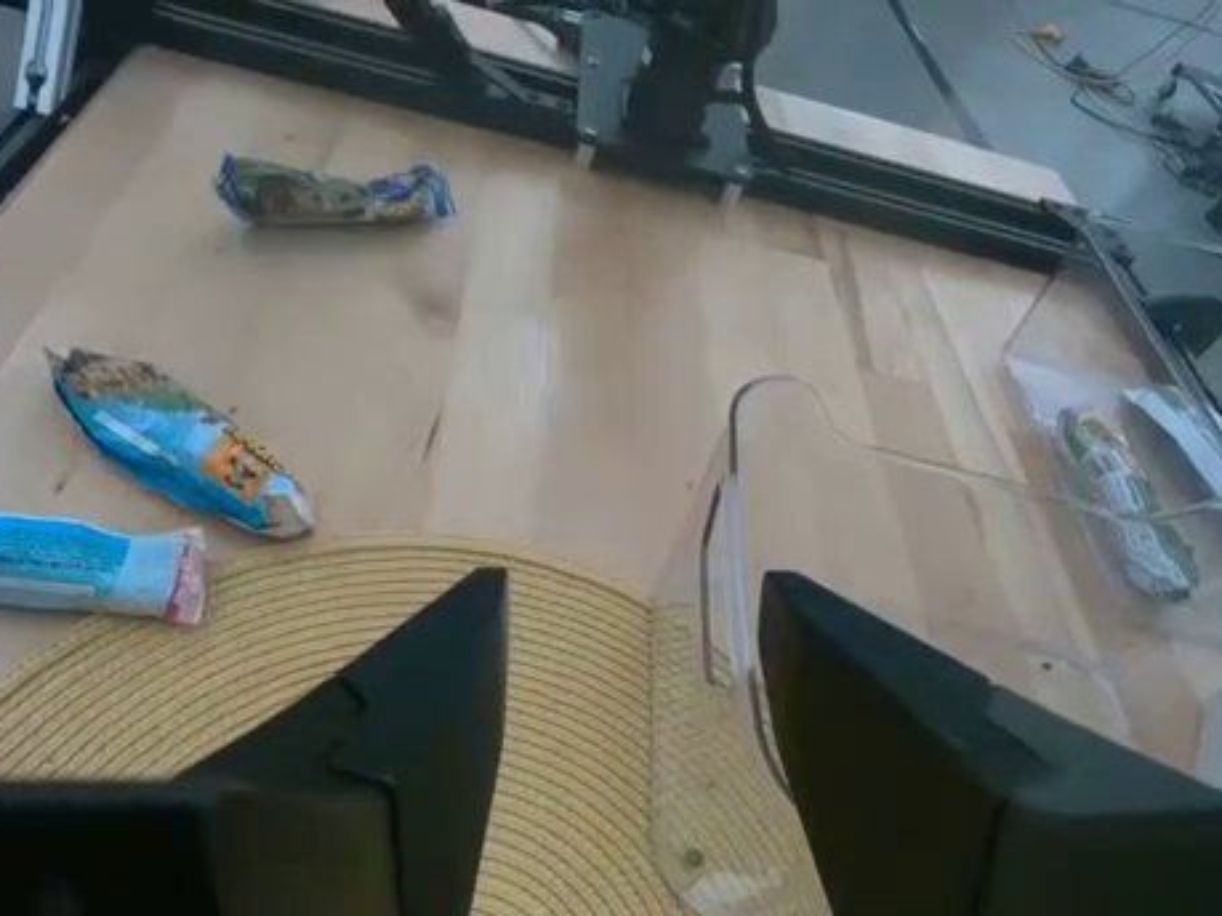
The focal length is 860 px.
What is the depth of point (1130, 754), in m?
0.064
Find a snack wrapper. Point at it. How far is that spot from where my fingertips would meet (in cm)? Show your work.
Where the fingertips would meet: pixel (635, 623), depth ≈ 10.9 cm
Snack wrapper: pixel (158, 430), depth ≈ 33.6 cm
Forward = object depth - fingertip depth = 33.6 - 10.9 = 22.7 cm
Right of the fingertips ≈ -16.5 cm
Down from the fingertips ≈ -3.7 cm
Distance = sqrt(forward^2 + right^2 + down^2) = sqrt(22.7^2 + (-16.5)^2 + (-3.7)^2) = 28.3 cm
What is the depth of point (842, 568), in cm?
40.7
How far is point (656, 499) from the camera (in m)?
0.406
